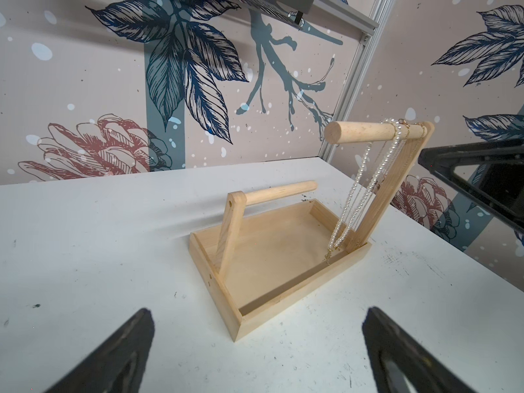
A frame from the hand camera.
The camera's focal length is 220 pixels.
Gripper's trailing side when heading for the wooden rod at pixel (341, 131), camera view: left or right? left
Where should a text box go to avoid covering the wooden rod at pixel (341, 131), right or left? left
